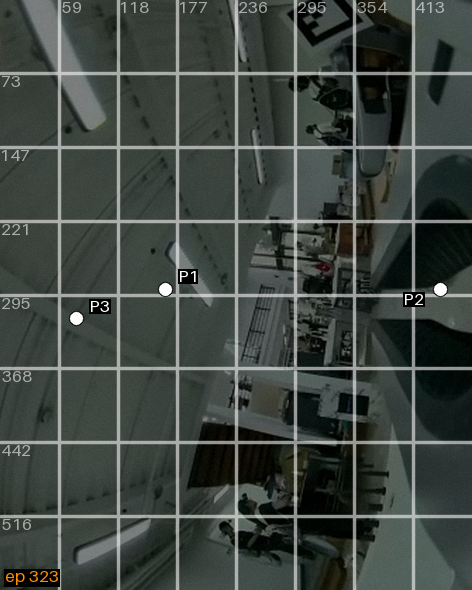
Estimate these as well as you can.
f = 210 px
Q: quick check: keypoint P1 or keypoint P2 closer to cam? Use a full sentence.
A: Keypoint P1 and keypoint P2 differ in depth, and the closer of them is keypoint P2.
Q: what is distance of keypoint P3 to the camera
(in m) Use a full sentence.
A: The distance between the lens and keypoint P3 is 1.43 m.
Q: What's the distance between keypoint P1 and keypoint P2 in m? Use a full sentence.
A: The distance from keypoint P1 to keypoint P2 is 2.96 m.
